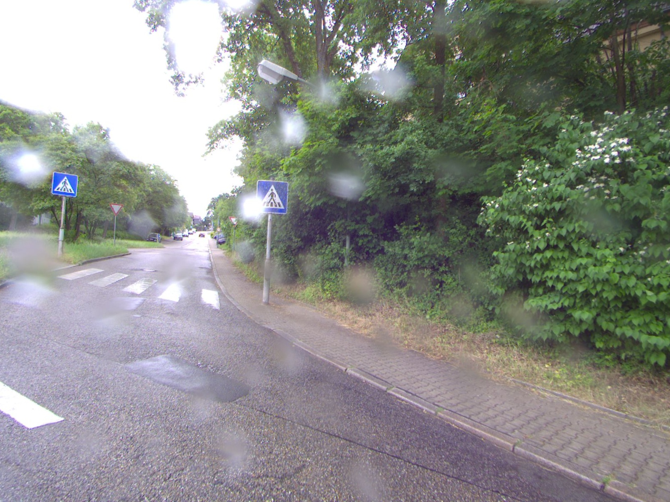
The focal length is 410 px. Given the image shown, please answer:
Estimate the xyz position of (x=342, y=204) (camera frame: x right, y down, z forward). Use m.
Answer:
(0.17, -1.10, 10.26)

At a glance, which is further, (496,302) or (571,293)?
(496,302)

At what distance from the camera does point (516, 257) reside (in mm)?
6475

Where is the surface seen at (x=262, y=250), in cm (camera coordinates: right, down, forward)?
(-282, -2, 1590)

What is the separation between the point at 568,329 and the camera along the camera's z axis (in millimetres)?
6082

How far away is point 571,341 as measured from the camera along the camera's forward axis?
20.6ft

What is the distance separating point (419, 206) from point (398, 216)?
1295 millimetres

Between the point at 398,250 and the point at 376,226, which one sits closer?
the point at 398,250

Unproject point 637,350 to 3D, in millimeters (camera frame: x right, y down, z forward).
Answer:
(4028, 1282, 5689)

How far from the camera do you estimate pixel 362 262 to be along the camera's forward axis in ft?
37.4

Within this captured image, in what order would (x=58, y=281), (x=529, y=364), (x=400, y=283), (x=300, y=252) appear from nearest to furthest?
(x=529, y=364), (x=400, y=283), (x=58, y=281), (x=300, y=252)

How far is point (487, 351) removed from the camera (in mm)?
7007

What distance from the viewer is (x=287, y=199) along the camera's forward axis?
11034 mm

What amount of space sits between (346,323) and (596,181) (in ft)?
17.2

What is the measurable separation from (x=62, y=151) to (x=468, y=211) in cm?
1685

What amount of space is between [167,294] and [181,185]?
218ft

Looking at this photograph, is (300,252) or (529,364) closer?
(529,364)

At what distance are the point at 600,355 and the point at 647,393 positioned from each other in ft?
2.52

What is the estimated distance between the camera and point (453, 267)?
8.75m

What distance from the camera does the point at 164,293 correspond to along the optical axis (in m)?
11.1

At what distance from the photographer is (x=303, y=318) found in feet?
30.6

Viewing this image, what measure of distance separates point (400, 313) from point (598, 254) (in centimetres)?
429

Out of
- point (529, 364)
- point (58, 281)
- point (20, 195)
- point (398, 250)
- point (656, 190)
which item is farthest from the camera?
point (20, 195)
